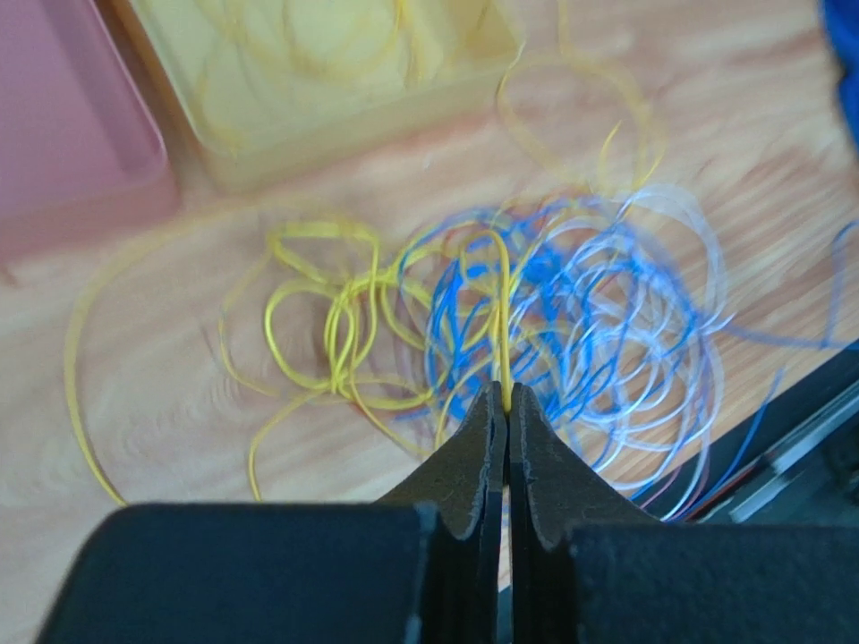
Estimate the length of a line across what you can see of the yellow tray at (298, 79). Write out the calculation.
Physical span ≈ 17.7 cm
Opposite edges: (165, 95), (492, 95)
Span in pixels = 492 − 165 = 327 px
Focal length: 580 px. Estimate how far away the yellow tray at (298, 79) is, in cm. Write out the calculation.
Depth = focal length × physical span / span in pixels = 580 × 17.7 / 327 = 31.4 cm
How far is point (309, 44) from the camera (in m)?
0.34
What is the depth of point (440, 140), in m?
0.36
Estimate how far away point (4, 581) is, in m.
0.25
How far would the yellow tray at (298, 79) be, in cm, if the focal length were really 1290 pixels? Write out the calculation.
Depth = focal length × physical span / span in pixels = 1290 × 17.7 / 327 = 69.8 cm
